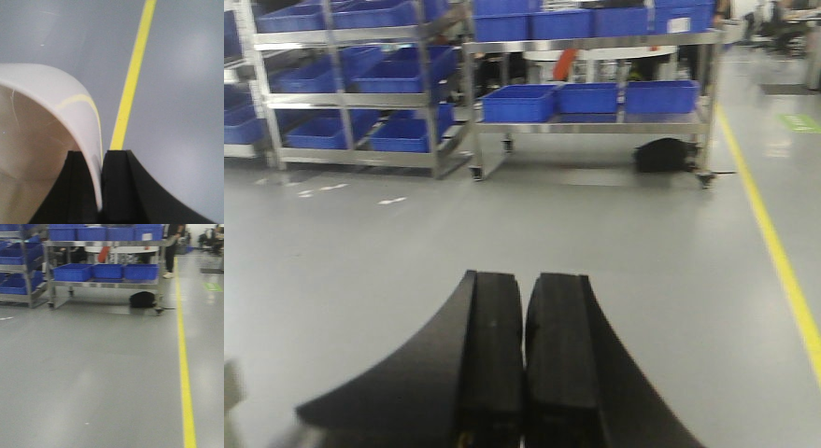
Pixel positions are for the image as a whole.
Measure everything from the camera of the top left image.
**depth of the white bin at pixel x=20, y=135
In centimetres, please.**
about 19.0 cm

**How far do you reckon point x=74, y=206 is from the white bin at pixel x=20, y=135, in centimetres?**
about 13.0 cm

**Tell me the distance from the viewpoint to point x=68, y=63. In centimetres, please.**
about 132.2 cm

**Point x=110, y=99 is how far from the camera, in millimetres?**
about 1241 mm

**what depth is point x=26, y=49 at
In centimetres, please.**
about 136.8 cm

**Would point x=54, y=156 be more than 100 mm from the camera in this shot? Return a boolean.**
true

